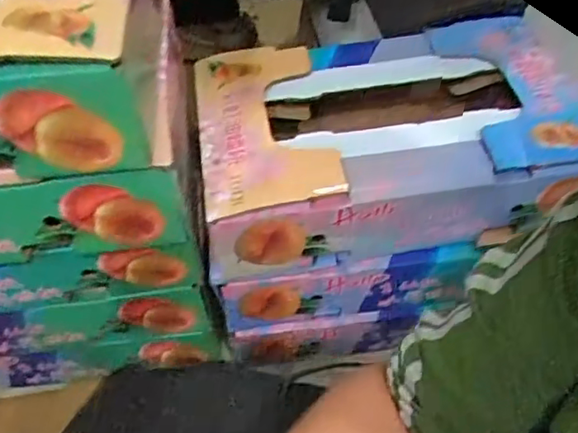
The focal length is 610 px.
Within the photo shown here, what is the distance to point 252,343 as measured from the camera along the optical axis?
0.721 m

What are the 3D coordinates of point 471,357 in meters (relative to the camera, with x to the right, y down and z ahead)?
(0.117, 0.091, 0.389)

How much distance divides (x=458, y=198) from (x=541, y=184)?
0.081 metres

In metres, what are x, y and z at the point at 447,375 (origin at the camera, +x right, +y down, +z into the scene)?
(0.103, 0.104, 0.397)

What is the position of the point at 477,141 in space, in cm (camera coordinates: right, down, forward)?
(18.6, -7.4, 59.2)

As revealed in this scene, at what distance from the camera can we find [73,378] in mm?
758

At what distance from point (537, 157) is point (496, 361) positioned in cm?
25.4

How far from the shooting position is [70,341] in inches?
26.86

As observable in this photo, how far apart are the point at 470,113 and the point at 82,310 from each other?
1.477ft

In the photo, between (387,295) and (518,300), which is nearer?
(518,300)

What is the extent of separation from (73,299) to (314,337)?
27.7 cm

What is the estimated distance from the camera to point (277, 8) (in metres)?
1.199

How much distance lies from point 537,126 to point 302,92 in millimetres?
248

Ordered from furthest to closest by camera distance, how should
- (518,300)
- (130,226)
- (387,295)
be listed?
(387,295)
(130,226)
(518,300)

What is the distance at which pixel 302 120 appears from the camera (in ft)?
2.277

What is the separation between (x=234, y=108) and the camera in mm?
650

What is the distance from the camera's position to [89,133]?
41.4 centimetres

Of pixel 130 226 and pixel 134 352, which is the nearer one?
pixel 130 226

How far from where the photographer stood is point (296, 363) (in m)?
0.764

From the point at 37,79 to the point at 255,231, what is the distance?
0.808 ft

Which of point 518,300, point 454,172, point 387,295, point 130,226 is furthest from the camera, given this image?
point 387,295

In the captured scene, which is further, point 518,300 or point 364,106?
point 364,106

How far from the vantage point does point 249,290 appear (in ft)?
2.097
